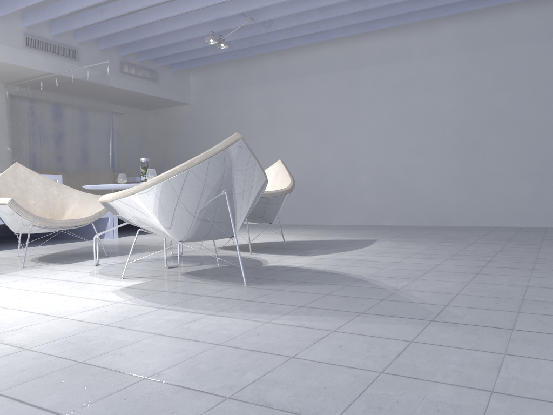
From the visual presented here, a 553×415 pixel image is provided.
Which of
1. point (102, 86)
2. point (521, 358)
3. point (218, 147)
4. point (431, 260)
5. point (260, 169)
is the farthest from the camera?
point (102, 86)

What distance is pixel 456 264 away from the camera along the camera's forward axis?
2.87 meters

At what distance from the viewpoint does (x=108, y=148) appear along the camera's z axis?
5350mm

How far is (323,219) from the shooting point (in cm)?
686

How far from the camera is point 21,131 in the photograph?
243 inches

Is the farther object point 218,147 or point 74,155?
point 74,155

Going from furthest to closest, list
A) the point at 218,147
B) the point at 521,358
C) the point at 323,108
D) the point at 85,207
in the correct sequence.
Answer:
the point at 323,108
the point at 85,207
the point at 218,147
the point at 521,358

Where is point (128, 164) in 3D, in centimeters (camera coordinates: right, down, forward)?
(-252, -74, 815)

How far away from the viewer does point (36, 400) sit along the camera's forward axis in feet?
3.51

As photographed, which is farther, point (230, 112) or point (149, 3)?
point (230, 112)

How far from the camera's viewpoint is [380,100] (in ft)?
20.9

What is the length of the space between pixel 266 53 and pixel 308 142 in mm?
1554

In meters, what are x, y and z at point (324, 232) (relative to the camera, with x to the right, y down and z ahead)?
(0.56, 0.28, 5.54)

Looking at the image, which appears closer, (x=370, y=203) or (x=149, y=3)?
(x=149, y=3)

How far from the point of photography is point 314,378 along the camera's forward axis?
1153 millimetres

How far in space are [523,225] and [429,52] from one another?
240 centimetres

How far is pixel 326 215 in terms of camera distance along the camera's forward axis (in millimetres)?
6833

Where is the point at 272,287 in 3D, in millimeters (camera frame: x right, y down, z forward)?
(-20, 384, 2310)

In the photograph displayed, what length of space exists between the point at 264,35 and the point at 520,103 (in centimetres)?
326

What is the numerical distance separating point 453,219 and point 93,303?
4921 mm

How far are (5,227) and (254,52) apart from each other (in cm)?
413

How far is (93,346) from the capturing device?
1448 millimetres

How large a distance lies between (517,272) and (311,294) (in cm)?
119
